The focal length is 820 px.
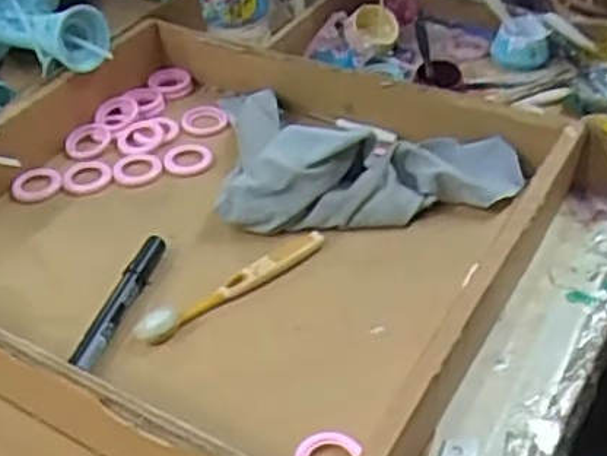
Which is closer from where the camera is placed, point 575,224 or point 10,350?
point 10,350

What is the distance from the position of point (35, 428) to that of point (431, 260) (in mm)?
264

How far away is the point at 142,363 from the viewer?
470 mm

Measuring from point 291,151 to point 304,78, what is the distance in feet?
0.416

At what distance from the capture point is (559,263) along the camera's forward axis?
539 mm

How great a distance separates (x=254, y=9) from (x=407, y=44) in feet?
0.463

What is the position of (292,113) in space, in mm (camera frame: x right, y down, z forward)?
(-10, -94, 669)

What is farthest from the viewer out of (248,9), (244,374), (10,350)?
(248,9)

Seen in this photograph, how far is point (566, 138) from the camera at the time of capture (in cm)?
55.1

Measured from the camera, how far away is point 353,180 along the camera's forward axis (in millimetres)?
560

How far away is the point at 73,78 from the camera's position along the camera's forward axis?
0.640 meters

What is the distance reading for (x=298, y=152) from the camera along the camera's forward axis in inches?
21.55

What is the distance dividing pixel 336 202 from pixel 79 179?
20.1cm

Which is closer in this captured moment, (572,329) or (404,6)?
(572,329)

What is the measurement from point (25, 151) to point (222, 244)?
19.9cm

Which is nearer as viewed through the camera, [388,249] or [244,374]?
[244,374]

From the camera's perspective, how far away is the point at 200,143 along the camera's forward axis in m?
0.644

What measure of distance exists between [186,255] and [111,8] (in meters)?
0.408

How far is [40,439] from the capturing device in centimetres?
43.1

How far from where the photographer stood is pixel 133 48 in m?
0.691

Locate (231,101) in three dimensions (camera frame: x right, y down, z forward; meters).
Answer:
(-0.061, -0.106, 0.681)

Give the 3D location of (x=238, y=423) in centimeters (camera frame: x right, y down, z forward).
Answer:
(-3.7, 10.9, 45.6)

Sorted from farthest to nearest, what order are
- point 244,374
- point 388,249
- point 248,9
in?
point 248,9 > point 388,249 > point 244,374
